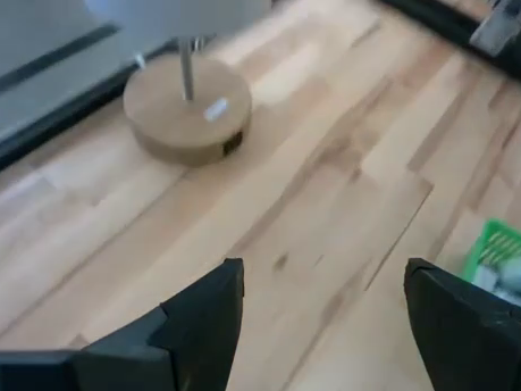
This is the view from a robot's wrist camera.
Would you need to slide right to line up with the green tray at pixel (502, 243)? yes
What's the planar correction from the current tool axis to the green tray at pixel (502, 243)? 20.3 cm right and 10.6 cm down
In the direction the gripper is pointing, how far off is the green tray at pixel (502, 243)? 24.3 cm
